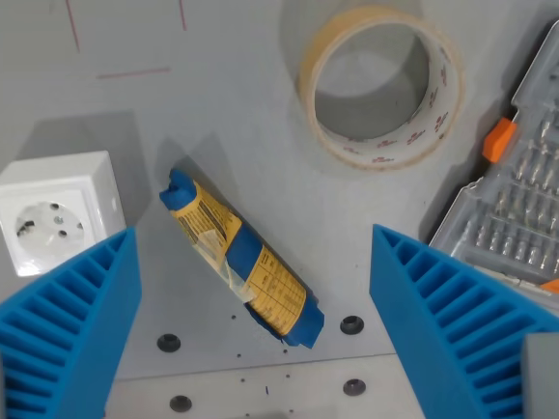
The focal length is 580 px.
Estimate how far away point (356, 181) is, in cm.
39.1
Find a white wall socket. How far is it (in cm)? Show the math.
Location: (55, 203)
Opposite edges: (1, 226), (115, 188)
Span in the image = sqrt((115 - 1)^2 + (226 - 188)^2) = 120 px
True span: about 7.1 cm
Distance from the camera = focal length * true span / span in the image = 580 * 7.1 / 120 = 34.3 cm
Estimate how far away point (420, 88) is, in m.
0.36
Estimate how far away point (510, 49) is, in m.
0.36
